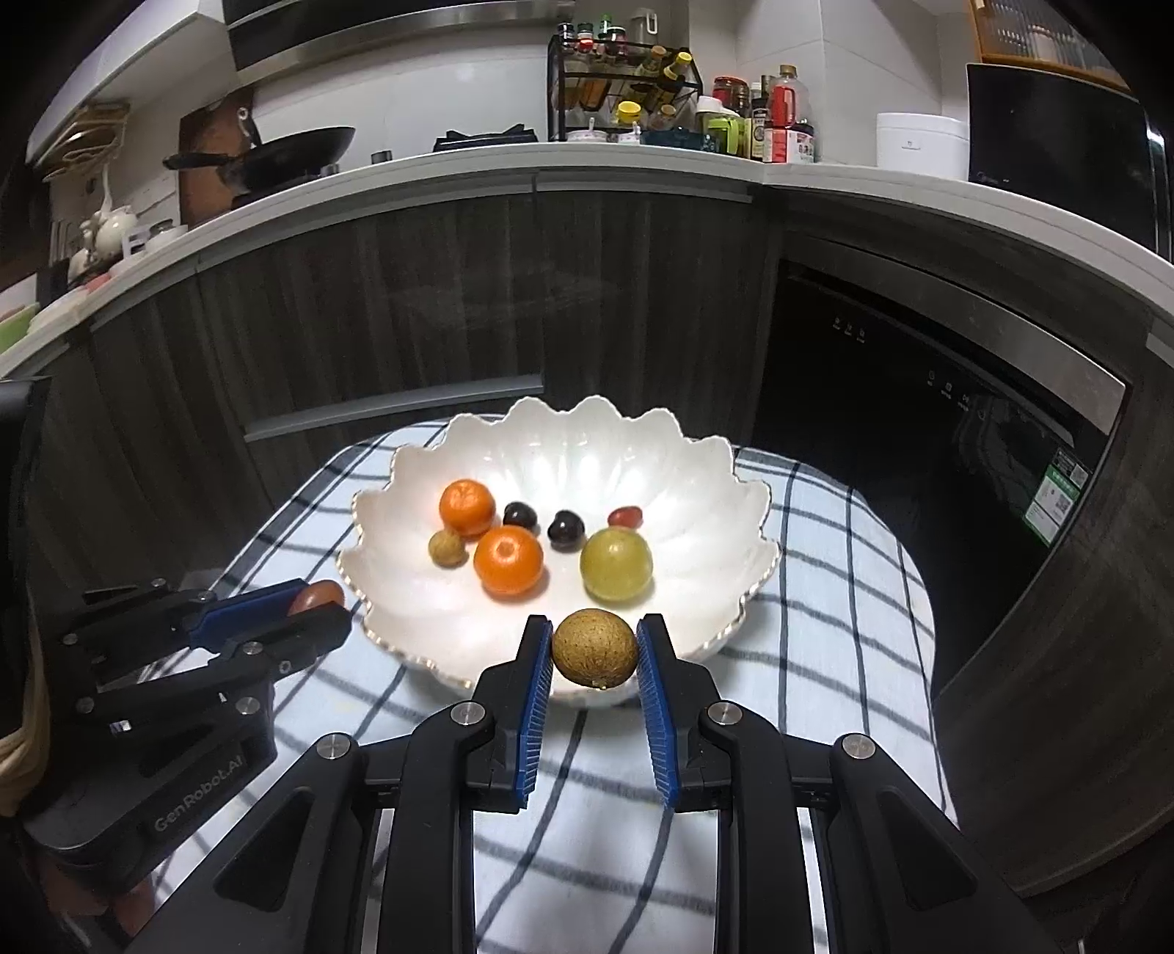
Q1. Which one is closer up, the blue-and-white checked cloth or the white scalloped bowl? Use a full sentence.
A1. Of the blue-and-white checked cloth and the white scalloped bowl, the shallower in depth is the blue-and-white checked cloth.

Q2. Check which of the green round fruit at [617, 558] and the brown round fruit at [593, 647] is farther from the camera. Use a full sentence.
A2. Comparing the green round fruit at [617, 558] with the brown round fruit at [593, 647], the object at greater depth is the green round fruit.

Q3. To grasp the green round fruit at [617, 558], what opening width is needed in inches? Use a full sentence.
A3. To grasp the green round fruit at [617, 558], the gripper must open about 1.8 in.

